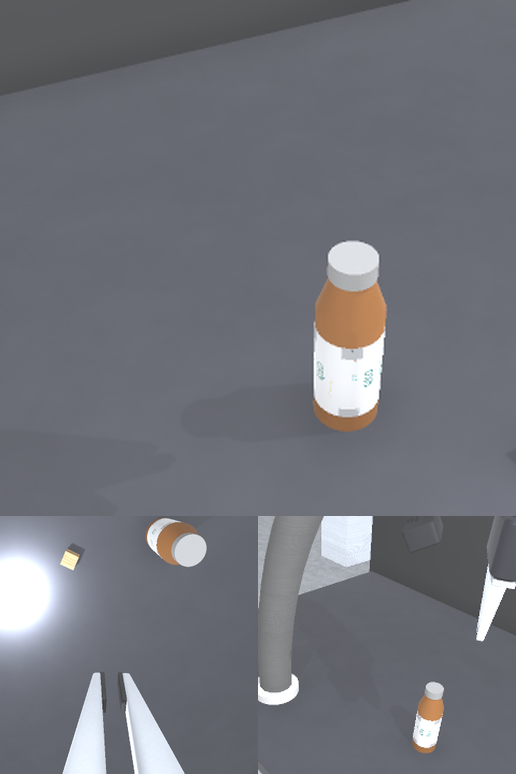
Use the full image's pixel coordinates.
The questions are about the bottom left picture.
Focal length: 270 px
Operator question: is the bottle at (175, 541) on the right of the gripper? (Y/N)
Y
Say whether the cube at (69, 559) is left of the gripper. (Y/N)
Y
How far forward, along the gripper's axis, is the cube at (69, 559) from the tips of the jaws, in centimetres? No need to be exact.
27 centimetres
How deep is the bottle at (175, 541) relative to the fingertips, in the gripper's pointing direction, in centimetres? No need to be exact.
16 centimetres
